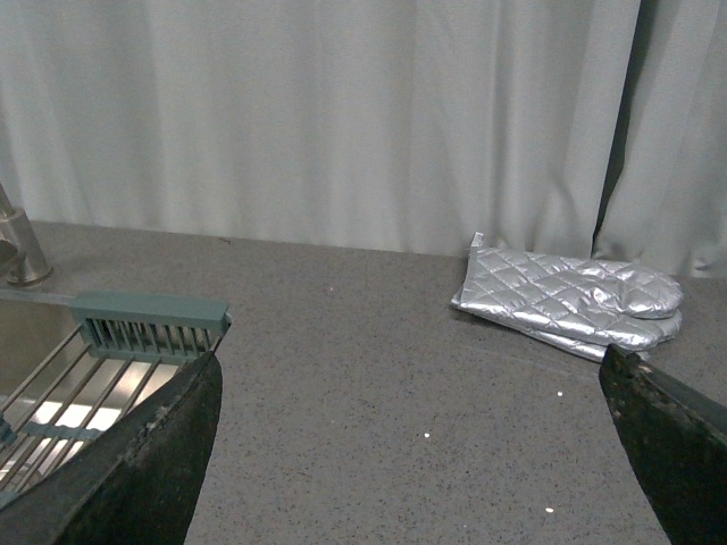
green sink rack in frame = Y.
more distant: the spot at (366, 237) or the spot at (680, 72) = The spot at (366, 237).
